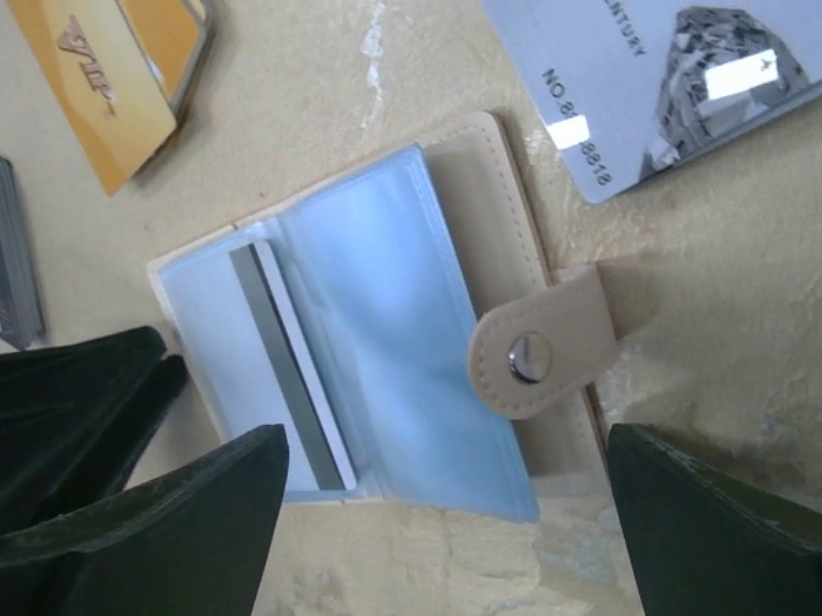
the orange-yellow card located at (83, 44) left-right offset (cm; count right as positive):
-12.0
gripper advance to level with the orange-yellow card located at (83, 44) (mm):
122
